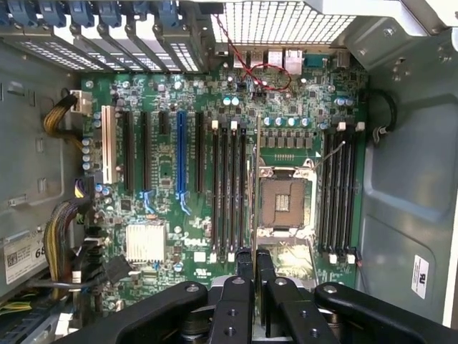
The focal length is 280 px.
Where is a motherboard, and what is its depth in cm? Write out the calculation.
Position in the image: (212, 165)
Edges: (94, 192), (362, 175)
Span in the image = √((362 - 94)² + (192 - 175)²) = 269 px
Real span ≈ 30.7 cm
Depth = focal length × real span / span in the image = 280 × 30.7 / 269 = 32.0 cm
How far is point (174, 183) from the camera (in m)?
0.326
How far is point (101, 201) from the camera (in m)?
0.330
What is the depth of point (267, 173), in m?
0.318
